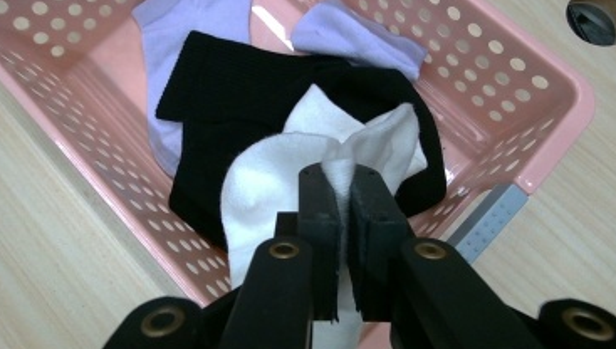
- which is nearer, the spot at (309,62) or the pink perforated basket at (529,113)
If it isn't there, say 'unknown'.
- the pink perforated basket at (529,113)
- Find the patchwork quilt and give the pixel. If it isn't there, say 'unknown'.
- unknown
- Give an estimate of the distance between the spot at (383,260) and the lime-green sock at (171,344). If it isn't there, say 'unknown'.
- unknown
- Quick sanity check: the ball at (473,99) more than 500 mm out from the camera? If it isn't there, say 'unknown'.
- unknown
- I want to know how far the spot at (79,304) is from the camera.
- 245 mm
